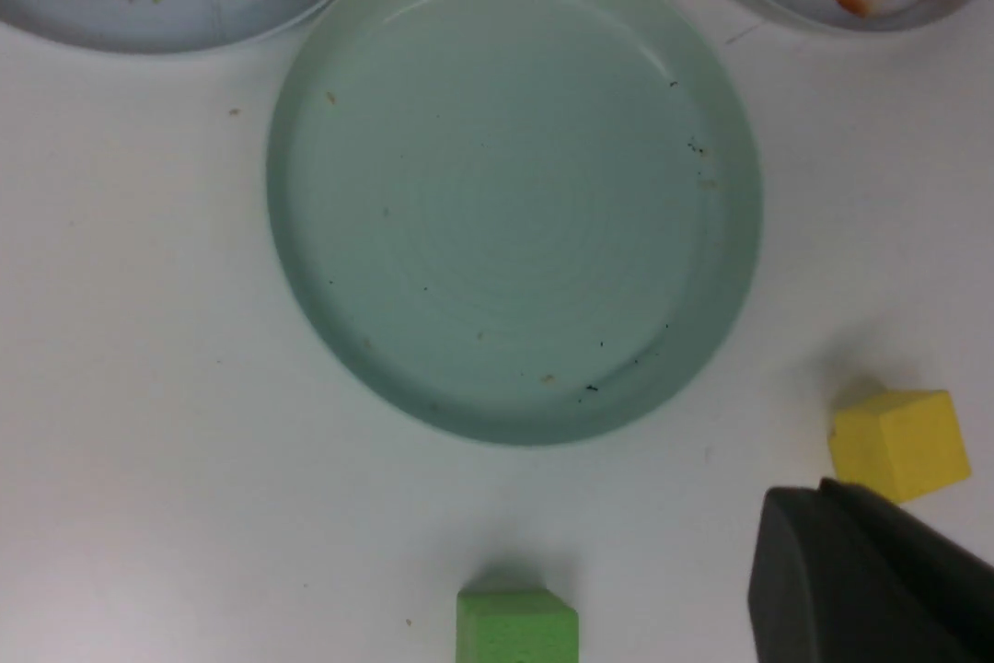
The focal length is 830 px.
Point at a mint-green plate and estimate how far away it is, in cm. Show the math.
Location: (514, 213)
Opposite edges: (271, 222), (760, 222)
Apparent size = 760 - 271 = 489 px
Real size: about 19.1 cm
Distance = focal length * real size / apparent size = 830 * 19.1 / 489 = 32.4 cm
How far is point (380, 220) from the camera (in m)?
0.31
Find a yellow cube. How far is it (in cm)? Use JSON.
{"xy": [899, 441], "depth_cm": 31.4}
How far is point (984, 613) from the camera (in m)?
0.09
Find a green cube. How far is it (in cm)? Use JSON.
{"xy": [518, 626], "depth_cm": 27.3}
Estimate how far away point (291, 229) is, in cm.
29.6
